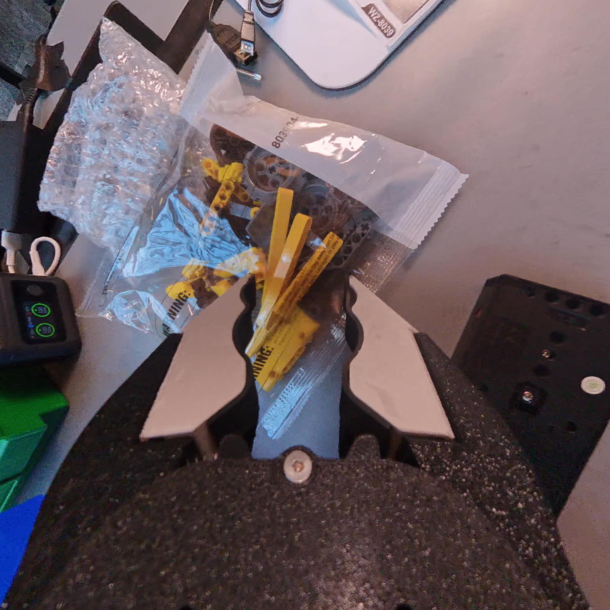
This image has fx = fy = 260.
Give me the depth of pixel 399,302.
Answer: The depth is 155 mm.
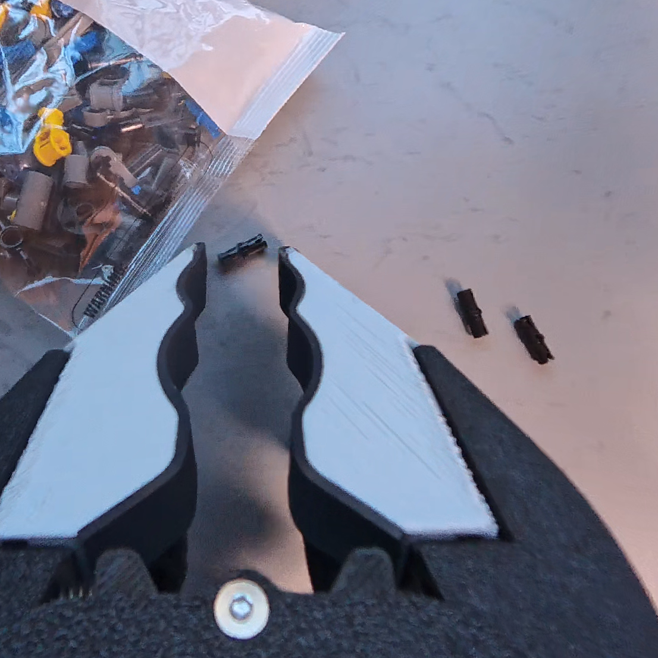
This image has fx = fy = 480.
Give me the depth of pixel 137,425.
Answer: The depth is 75 mm.
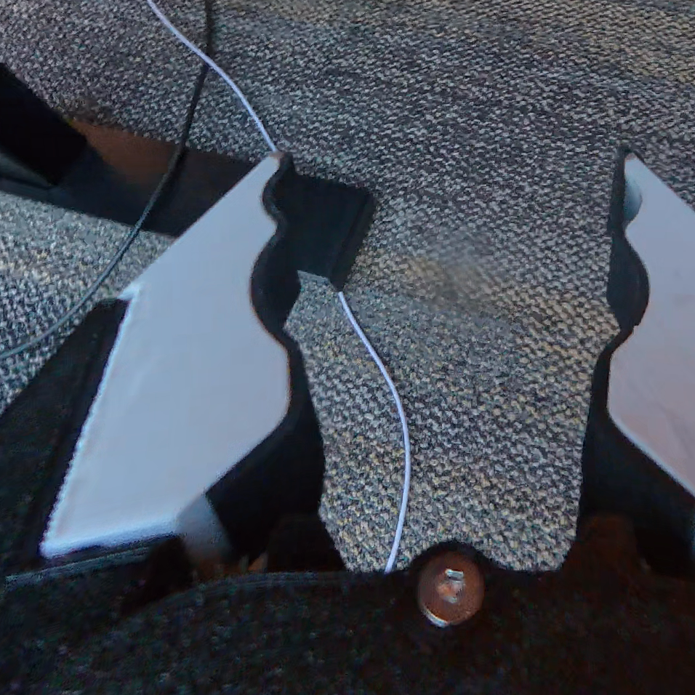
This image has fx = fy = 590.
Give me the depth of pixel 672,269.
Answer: The depth is 87 mm.
